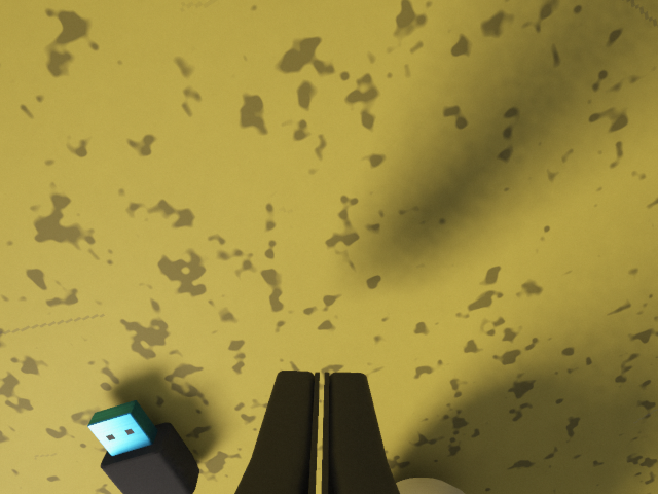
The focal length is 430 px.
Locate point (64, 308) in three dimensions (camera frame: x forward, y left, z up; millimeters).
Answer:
(101, 62, -14)

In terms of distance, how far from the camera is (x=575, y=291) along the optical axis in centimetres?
10.8

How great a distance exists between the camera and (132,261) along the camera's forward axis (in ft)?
0.32

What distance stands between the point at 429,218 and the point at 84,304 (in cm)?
8.2

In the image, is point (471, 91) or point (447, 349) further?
point (447, 349)

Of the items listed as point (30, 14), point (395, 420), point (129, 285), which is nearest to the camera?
point (30, 14)

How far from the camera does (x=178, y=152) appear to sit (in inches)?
3.44

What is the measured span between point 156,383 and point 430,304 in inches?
2.89

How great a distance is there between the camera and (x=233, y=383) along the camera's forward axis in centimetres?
11.4

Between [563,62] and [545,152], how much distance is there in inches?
0.70

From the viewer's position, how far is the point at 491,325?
11.1 cm

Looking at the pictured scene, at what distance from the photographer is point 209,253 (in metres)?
0.10

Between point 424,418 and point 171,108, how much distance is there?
103 mm

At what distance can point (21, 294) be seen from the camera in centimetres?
9.9

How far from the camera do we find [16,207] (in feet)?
0.30

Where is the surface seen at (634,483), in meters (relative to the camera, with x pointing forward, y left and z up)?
(0.142, -0.101, -0.078)

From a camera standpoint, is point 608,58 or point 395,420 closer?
point 608,58

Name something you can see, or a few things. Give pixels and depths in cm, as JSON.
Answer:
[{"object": "plug", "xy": [143, 452], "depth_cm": 11.1}]
